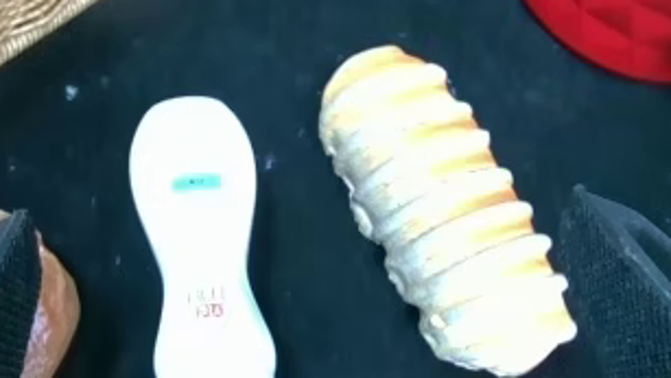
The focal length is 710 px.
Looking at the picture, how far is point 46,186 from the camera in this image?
279 millimetres

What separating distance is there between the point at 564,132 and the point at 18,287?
299 millimetres

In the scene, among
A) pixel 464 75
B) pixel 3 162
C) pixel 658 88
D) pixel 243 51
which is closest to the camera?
pixel 3 162

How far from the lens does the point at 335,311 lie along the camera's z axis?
285 mm

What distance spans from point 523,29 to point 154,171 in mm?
214

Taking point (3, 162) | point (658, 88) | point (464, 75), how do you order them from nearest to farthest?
point (3, 162) → point (464, 75) → point (658, 88)

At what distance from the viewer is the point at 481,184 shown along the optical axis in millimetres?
287

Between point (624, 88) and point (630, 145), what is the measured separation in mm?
33

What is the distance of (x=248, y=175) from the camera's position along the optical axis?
0.898 feet

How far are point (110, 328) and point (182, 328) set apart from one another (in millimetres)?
43

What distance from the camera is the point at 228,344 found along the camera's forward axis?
235 mm

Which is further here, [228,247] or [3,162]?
[3,162]

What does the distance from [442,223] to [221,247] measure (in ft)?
0.28

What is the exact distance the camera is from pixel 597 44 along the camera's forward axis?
14.49 inches

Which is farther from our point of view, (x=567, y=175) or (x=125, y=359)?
(x=567, y=175)

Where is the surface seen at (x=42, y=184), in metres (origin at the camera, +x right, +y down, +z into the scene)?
(-0.121, -0.002, 0.279)

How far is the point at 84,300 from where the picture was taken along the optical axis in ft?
0.86

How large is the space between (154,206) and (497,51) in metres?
0.20

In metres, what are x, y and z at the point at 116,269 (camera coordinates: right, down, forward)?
(-0.087, 0.032, 0.271)

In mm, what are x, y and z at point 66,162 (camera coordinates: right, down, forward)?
(-113, -11, 286)

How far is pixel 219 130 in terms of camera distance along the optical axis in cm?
27.3

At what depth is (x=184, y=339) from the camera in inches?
9.14

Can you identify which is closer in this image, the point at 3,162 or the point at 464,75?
the point at 3,162
